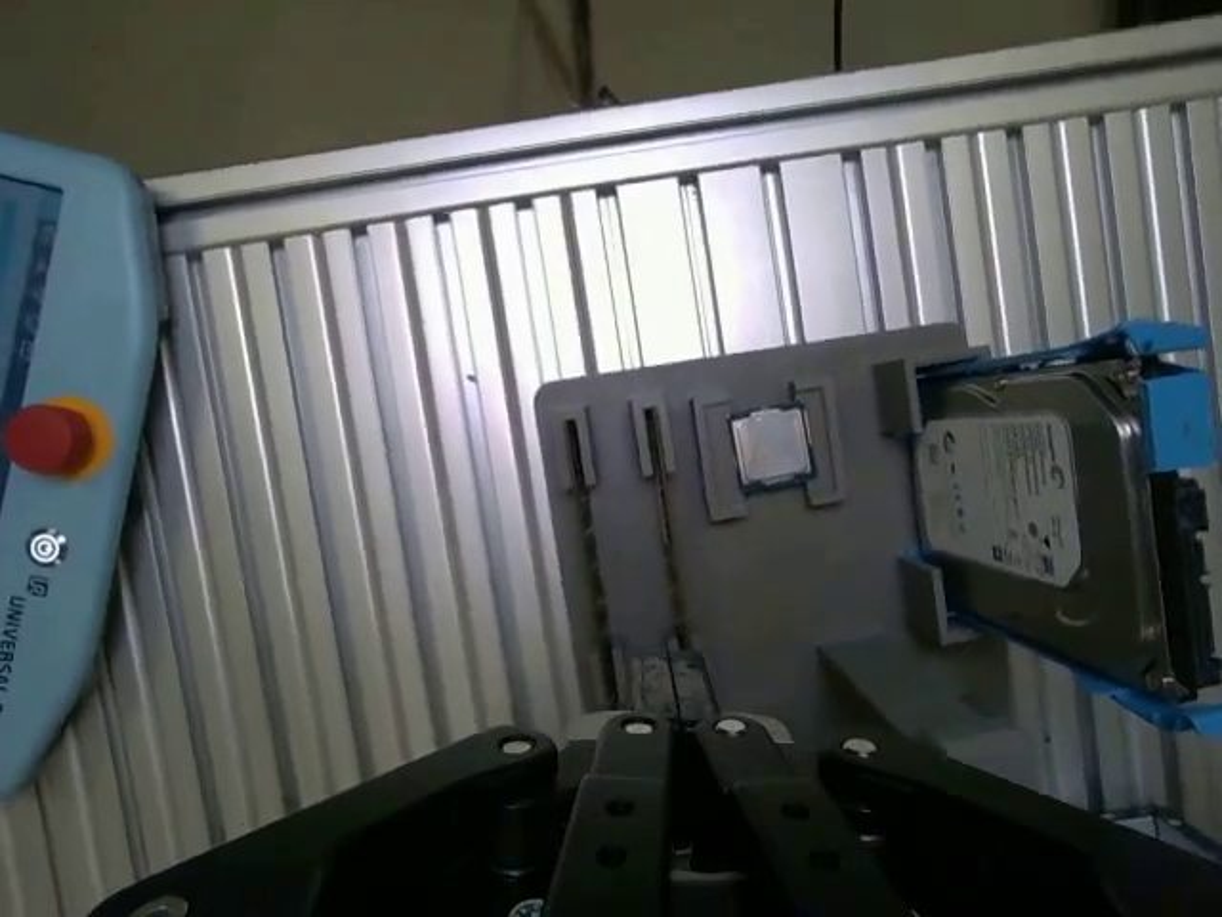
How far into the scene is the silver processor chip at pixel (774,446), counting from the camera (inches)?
13.6 in
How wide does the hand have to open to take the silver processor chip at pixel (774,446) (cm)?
3.4 cm
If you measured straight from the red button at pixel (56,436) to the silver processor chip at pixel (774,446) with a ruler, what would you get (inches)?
12.1 in
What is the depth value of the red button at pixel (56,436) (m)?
0.310 m
